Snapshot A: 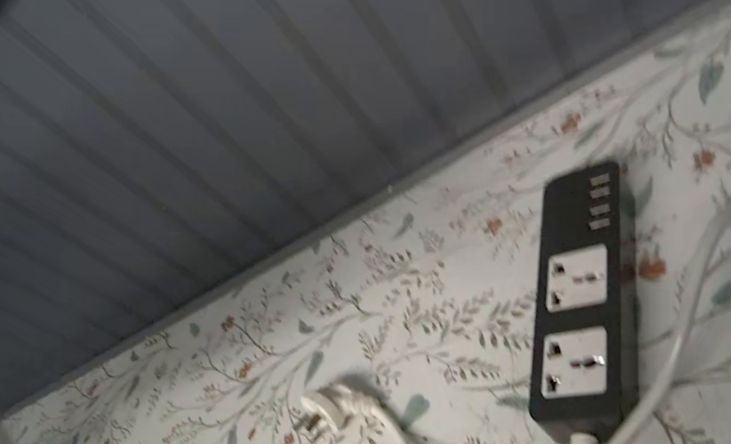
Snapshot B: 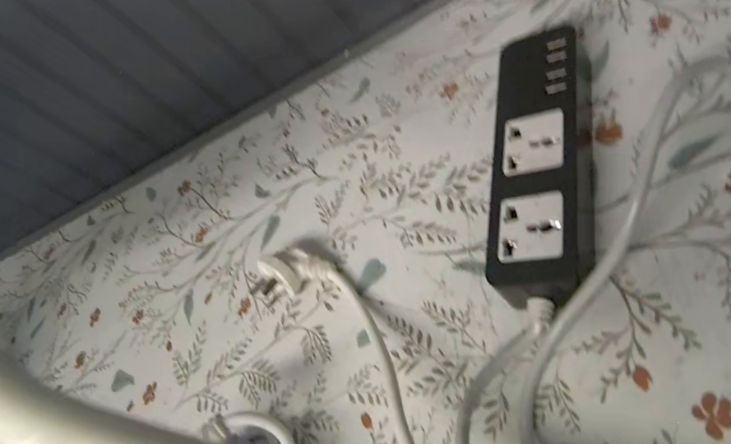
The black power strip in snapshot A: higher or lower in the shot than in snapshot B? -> lower
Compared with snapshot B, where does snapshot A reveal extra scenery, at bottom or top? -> top
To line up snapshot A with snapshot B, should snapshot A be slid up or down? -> up
